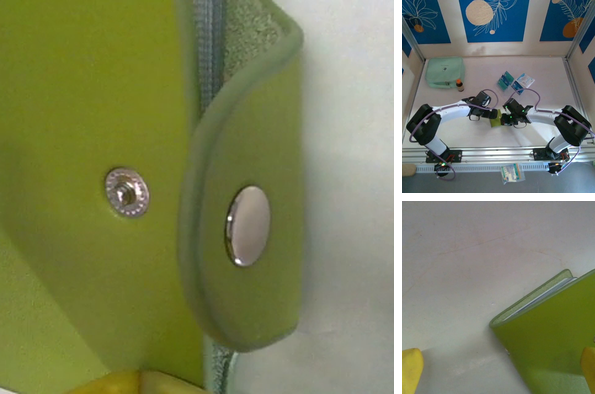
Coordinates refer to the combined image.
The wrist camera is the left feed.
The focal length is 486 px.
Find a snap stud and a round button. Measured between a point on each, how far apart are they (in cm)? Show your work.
Snap stud: pixel (127, 191), depth ~ 8.1 cm
Round button: pixel (249, 224), depth ~ 6.4 cm
Gap in the image plane ~ 1.7 cm
Depth gap = 8.1 - 6.4 = 1.7 cm
Total distance = sqrt(gap in the image plane**2 + depth gap**2) = sqrt(1.7**2 + 1.7**2) = 2.4 cm
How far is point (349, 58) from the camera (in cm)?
7.3
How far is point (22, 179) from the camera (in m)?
0.093
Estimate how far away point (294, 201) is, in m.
0.073
